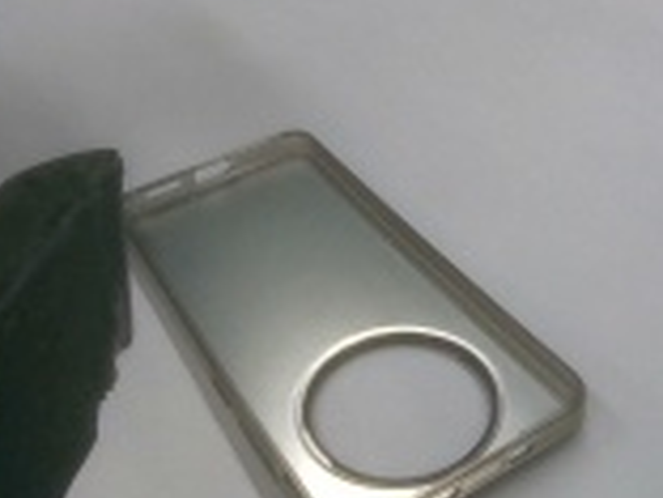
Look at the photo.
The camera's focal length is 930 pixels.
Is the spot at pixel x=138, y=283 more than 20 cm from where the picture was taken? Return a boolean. true
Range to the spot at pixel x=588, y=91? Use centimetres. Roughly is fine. 37 cm
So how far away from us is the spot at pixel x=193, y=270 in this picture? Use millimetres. 309 mm
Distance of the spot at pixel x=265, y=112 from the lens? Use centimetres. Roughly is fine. 38 cm
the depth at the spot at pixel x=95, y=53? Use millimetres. 427 mm
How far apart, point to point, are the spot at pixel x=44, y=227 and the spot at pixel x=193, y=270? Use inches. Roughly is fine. 9 in
